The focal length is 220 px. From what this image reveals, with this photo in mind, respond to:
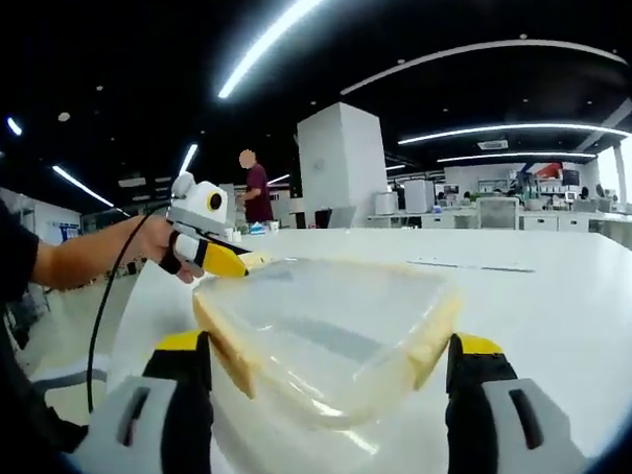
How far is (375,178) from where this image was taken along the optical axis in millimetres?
3404

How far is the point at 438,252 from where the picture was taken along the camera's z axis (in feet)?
1.723

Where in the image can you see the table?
[567,300]

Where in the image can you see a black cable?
[103,300]

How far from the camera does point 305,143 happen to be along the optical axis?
361.1 cm

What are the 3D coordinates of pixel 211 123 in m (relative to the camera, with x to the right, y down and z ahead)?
(-1.908, -2.039, 3.275)

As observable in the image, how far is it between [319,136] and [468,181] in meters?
4.518

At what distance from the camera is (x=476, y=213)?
1.768m

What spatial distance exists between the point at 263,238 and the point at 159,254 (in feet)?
3.450

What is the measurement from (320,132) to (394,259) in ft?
10.859

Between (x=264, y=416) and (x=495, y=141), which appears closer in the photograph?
(x=264, y=416)

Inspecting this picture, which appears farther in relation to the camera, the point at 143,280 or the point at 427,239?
the point at 427,239

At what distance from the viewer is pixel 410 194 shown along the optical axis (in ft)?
8.151

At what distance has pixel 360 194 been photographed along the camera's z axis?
3173 mm

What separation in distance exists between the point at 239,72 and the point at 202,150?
2.867m

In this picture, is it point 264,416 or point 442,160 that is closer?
point 264,416

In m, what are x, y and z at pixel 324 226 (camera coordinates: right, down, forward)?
(0.115, -0.150, 3.016)

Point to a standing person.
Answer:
[256,190]

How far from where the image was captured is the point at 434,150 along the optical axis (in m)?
4.951

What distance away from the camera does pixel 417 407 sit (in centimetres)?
10.2

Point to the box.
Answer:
[327, 326]
